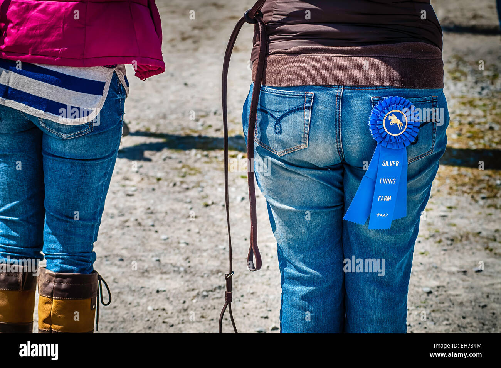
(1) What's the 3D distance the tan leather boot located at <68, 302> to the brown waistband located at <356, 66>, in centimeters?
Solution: About 87.0 cm apart.
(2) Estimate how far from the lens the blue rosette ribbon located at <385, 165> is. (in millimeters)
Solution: That's 1481 mm.
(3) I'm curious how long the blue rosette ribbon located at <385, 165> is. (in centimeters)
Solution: It's 26.7 cm long.
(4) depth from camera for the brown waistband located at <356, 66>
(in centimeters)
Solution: That's 144.1 cm.
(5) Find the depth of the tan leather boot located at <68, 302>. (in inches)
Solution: Close to 69.3 in.
